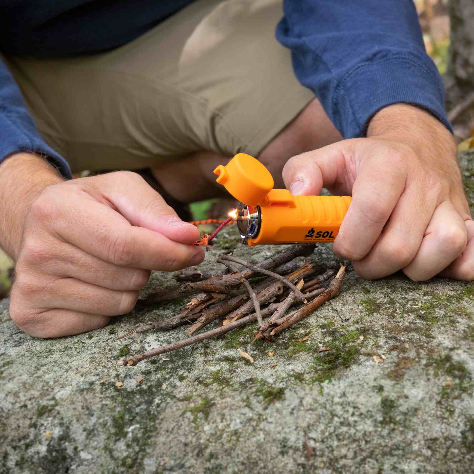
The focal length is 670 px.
> How far does the camera sit from the pile of twigs? [inches]
About 18.8in
> Need depth of the orange lighter from the camera. [inches]
About 18.0in
> How far would I have to move to get from the pile of twigs at (245, 298) to the dry stick at (198, 337) in a straight line? [inches]
About 2.2in
> Work out how far the lighter orange cap is from the camera's viewpoint. [inches]
About 16.8in
> distance camera the dry stick at (198, 337)
[inches]
About 17.3in
